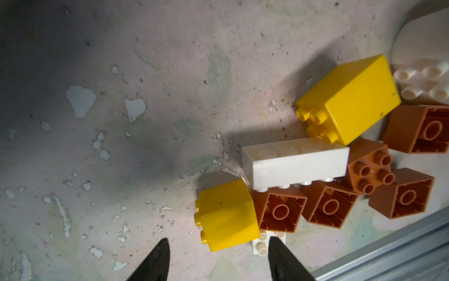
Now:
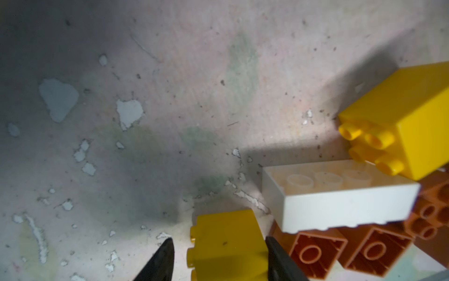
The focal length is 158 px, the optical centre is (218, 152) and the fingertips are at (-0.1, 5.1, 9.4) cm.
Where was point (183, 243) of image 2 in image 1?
[181, 214]
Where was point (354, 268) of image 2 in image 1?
[316, 221]
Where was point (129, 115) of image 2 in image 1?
[135, 110]
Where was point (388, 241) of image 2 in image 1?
[340, 198]
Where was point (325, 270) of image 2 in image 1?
[294, 224]
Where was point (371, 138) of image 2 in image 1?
[313, 117]
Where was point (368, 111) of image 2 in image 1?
[313, 98]
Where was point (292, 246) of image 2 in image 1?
[265, 204]
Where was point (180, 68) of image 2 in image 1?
[172, 72]
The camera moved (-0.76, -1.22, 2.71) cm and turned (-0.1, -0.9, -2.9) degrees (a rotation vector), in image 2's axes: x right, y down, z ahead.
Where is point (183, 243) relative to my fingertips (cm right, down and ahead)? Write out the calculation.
In image 1: (181, 214)
Lens distortion: small
With the camera's turn undone = (181, 214) rotated by (0.1, 0.9, 2.9) degrees = (181, 212)
Shift in y = 212 - 243 = -31 px
Pixels from centre = 212 - 152 = 60 px
Depth = (focal length * move down - pixels from centre * move ahead) / shift = (158 * (-1.22) - 60 * 2.71) / (-31) = (-192.76 - 162.6) / (-31) = -355.36 / (-31) = 11.5 cm
Right of the camera ≈ -2.6 cm
Down from the camera ≈ 6.2 cm
From the fingertips = (right, down, depth) - fingertips = (-2.6, 6.2, 11.5) - (-0.1, 5.1, 9.4) = (-2.5, 1.1, 2.1) cm
If I closed now, would that point be between the fingertips? no
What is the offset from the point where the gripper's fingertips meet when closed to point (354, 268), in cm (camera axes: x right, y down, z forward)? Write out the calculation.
In image 1: (316, 221)
Lens distortion: small
With the camera's turn undone = (316, 221) rotated by (0.1, 0.9, 2.9) degrees = (316, 226)
Shift in y = 226 - 268 = -42 px
Pixels from centre = 226 - 152 = 74 px
Depth = (focal length * move down - pixels from centre * move ahead) / shift = (158 * (-1.22) - 74 * 2.71) / (-42) = (-192.76 - 200.54) / (-42) = -393.3 / (-42) = 9.4 cm
Right of the camera ≈ 8.1 cm
Down from the camera ≈ 6.4 cm
From the fingertips = (right, down, depth) - fingertips = (8.1, 6.4, 9.4) - (-0.1, 5.1, 9.4) = (8.2, 1.3, 0.0) cm
If I closed now, would that point be between the fingertips? no
